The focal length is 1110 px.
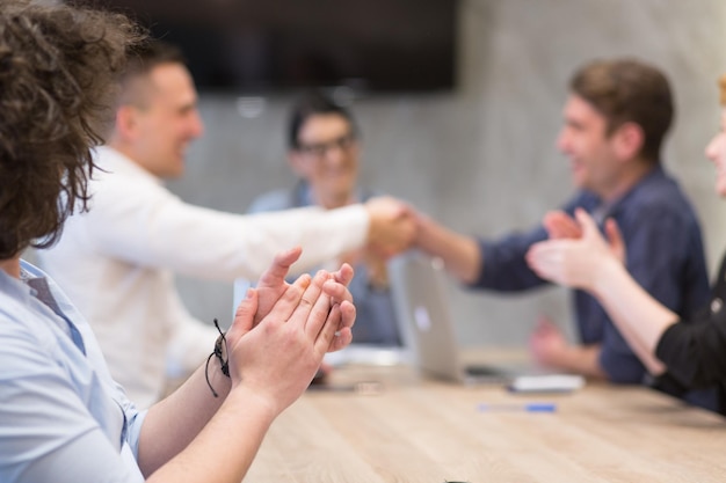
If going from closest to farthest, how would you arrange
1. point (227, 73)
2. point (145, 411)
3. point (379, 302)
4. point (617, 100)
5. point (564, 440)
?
1. point (145, 411)
2. point (564, 440)
3. point (617, 100)
4. point (379, 302)
5. point (227, 73)

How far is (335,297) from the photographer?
1.42 metres

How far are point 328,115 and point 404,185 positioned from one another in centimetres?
102

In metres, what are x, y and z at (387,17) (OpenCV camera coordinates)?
(0.11, -1.01, 5.02)

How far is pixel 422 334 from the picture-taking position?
294 cm

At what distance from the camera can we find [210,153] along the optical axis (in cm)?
509

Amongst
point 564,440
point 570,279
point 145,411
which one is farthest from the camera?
point 570,279

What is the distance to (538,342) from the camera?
121 inches

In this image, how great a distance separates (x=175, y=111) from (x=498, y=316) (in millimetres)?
2312

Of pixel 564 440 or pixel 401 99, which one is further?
pixel 401 99

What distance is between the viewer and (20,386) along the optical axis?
1.08 metres

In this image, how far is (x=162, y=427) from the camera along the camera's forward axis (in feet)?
4.86

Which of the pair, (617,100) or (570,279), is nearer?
(570,279)

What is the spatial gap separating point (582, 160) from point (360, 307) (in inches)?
44.1

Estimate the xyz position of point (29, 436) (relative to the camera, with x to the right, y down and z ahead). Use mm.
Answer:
(-322, 188, 1075)

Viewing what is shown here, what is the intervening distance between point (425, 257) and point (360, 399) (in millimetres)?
678

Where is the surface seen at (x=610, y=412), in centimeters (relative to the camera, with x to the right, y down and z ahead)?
(52, 36, 234)

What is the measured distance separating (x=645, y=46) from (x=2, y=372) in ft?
9.68

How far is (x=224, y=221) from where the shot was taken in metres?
2.58

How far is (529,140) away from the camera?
15.0ft

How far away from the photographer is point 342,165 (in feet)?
14.0

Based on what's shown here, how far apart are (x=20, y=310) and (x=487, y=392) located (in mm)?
1636

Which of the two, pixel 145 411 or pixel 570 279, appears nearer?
pixel 145 411
